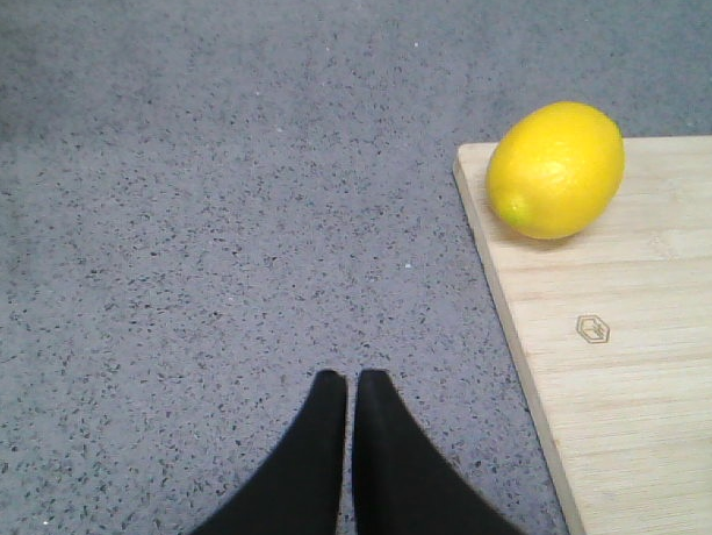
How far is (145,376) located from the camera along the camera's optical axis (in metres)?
0.28

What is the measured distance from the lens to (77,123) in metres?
0.38

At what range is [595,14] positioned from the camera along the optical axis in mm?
502

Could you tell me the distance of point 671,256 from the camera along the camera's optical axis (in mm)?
331

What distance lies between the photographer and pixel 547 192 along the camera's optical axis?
0.29 metres

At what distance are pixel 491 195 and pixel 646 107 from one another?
0.21 m

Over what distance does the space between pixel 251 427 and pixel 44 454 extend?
91mm

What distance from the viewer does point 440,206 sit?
14.27 inches

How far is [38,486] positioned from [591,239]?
0.31 m

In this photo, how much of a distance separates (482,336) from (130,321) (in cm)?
18.6

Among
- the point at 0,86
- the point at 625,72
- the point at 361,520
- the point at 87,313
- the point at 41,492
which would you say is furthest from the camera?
the point at 625,72

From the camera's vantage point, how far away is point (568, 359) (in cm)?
28.8

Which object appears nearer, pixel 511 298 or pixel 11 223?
pixel 511 298

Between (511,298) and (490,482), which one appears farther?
(511,298)

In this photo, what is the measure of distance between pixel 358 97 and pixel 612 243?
7.91 inches

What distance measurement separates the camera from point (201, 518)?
25.1 cm

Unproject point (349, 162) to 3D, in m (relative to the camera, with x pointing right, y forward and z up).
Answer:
(-0.005, 0.377, 0.070)

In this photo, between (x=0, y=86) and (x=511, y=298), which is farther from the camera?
(x=0, y=86)

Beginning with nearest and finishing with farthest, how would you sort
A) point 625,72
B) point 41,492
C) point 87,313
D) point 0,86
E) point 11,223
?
point 41,492 < point 87,313 < point 11,223 < point 0,86 < point 625,72

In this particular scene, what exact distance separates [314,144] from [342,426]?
311mm

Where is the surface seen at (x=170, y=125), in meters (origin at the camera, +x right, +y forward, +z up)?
(-0.125, 0.382, 0.095)

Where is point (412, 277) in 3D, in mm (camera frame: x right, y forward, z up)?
(33, 330, -6)

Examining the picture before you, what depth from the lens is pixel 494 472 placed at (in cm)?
27.2
